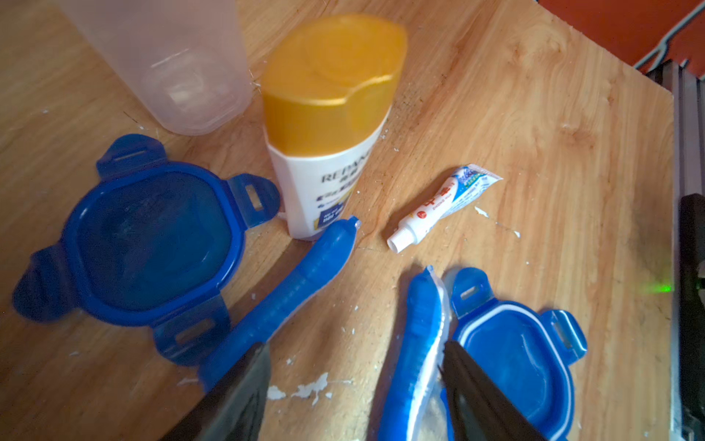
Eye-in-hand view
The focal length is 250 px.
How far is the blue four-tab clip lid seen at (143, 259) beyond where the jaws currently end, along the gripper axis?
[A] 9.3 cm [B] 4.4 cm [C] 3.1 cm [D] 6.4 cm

B

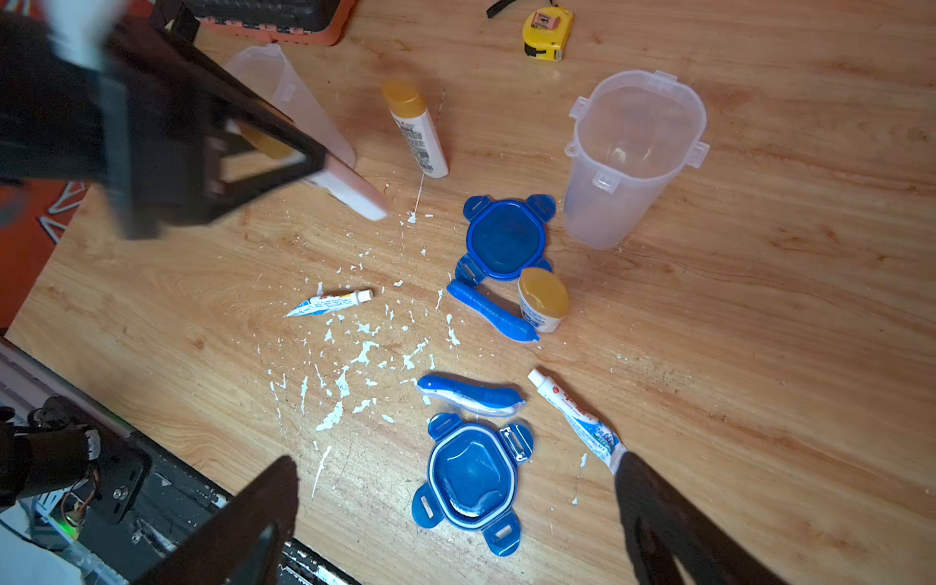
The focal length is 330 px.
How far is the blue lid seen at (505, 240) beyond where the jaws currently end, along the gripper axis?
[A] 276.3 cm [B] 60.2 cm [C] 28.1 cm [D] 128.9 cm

C

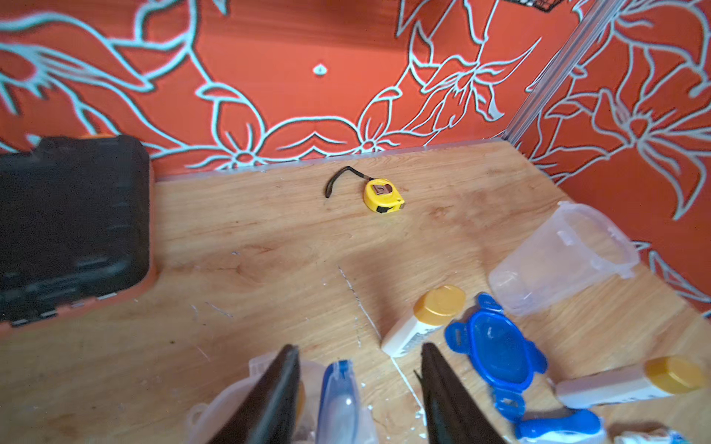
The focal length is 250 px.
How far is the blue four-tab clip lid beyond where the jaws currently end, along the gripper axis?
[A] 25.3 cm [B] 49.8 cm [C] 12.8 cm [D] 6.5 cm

C

